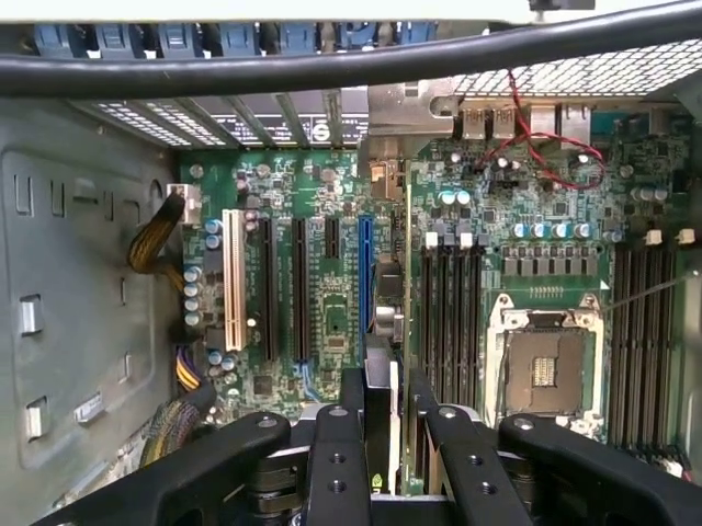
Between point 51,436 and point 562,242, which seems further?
point 562,242

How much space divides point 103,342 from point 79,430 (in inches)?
1.54

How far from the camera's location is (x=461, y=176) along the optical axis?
270 mm

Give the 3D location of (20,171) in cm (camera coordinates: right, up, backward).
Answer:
(-11.4, 3.4, -14.8)

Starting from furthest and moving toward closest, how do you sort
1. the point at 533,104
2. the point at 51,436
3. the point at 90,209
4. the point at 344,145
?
the point at 344,145 → the point at 533,104 → the point at 90,209 → the point at 51,436

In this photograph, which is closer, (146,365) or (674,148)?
(146,365)

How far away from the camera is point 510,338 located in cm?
27.5

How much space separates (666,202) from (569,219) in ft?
0.207

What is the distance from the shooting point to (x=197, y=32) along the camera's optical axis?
0.487ft

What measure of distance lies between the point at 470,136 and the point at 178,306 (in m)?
0.211

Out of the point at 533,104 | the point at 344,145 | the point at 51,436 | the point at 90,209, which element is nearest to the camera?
the point at 51,436

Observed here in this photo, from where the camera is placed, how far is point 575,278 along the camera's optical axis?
0.900 ft

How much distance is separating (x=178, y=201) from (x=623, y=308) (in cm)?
27.5

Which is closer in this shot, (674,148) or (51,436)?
(51,436)

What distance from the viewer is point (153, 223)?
206 millimetres

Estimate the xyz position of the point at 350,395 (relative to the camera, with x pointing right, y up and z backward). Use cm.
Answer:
(0.0, -3.8, -12.8)

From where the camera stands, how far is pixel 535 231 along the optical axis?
0.265 metres

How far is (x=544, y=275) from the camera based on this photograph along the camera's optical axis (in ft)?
0.899

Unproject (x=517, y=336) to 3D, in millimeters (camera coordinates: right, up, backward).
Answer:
(107, -44, -275)

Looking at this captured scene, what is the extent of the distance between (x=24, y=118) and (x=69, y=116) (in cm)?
2.6

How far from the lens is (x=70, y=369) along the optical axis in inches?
6.93

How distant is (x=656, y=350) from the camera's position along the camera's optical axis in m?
0.277

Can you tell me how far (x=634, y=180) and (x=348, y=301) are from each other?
0.198 metres
